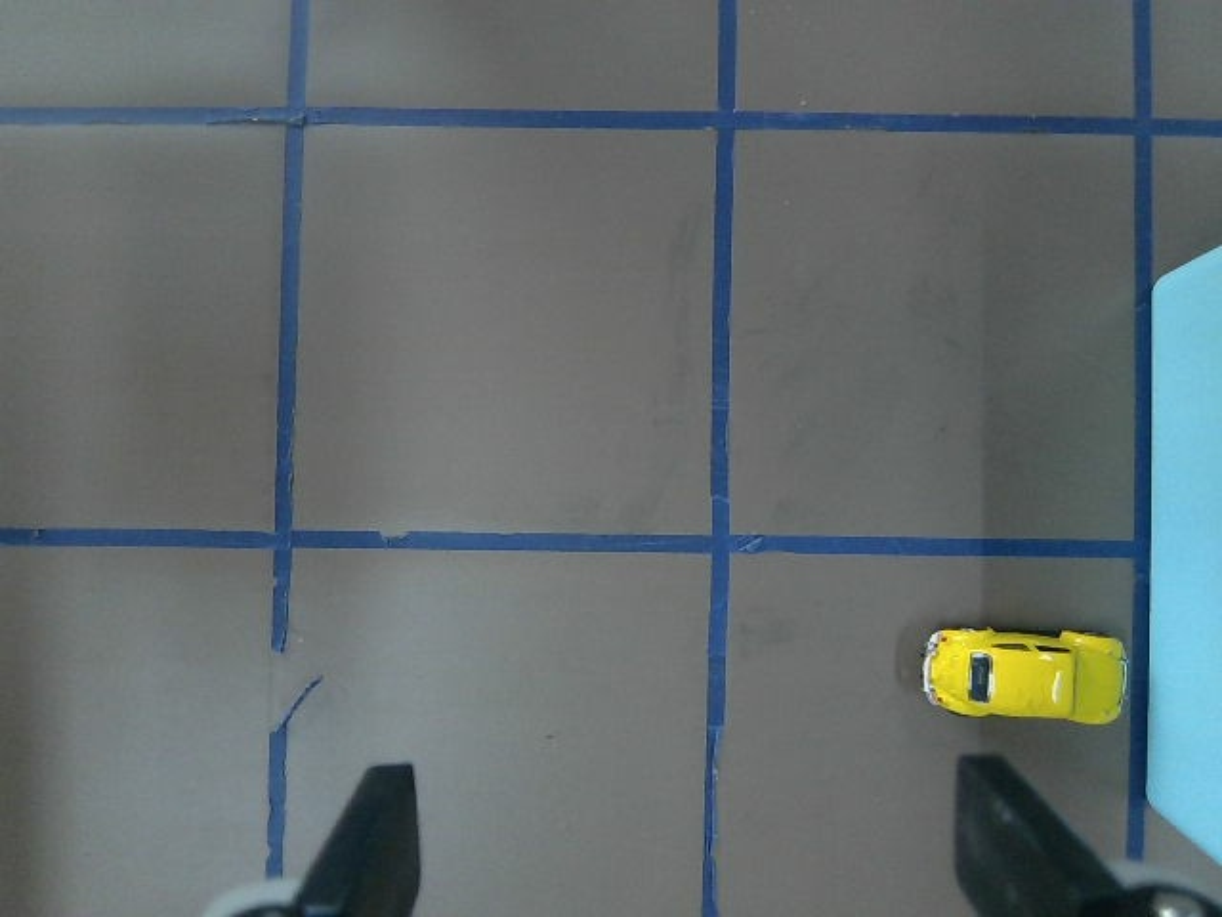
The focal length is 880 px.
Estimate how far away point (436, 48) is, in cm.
50.0
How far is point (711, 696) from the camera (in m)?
0.50
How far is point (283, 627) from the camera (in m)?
0.50
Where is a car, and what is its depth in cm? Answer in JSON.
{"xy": [978, 673], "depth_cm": 46.7}
